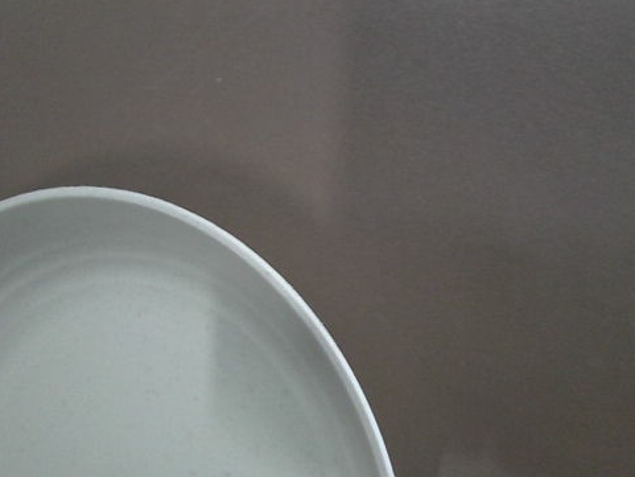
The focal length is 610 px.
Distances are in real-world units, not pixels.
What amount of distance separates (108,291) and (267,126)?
75 millimetres

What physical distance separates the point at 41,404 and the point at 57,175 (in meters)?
0.080

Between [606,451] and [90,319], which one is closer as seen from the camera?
[606,451]

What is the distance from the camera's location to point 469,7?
193mm

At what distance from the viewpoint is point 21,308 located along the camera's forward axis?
0.686 feet

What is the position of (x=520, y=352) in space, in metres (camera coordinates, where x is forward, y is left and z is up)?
(0.187, -0.063, -0.035)

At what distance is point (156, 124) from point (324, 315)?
3.45 inches

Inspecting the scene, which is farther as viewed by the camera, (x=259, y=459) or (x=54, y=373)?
(x=54, y=373)

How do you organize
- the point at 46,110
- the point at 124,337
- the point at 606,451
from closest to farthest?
the point at 606,451
the point at 124,337
the point at 46,110

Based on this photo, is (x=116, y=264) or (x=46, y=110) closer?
(x=116, y=264)

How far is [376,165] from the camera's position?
198mm

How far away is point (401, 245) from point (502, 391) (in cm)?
5.6

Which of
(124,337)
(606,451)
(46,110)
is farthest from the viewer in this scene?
(46,110)

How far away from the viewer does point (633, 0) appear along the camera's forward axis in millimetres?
182

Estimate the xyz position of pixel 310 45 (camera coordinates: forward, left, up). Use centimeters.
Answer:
(20.4, 0.2, 6.4)

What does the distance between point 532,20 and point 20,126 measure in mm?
180

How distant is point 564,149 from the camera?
0.186 meters

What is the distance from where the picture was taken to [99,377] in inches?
8.02

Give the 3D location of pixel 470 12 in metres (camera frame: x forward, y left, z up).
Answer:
(0.193, -0.049, 0.072)

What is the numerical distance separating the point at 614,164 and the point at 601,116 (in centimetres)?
1.5

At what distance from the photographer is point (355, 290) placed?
199 mm

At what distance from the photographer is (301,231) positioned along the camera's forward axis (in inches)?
8.00

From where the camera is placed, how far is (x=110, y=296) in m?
0.202
